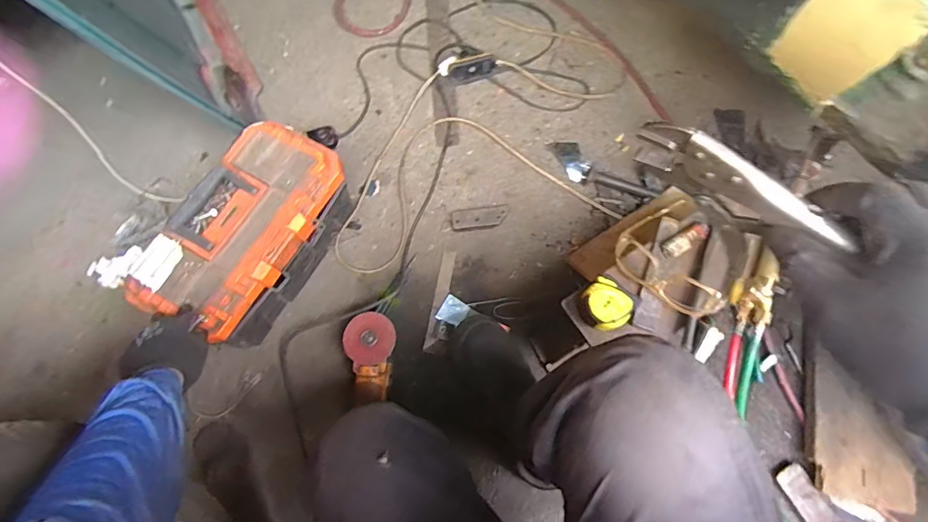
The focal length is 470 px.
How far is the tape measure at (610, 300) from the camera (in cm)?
63.7
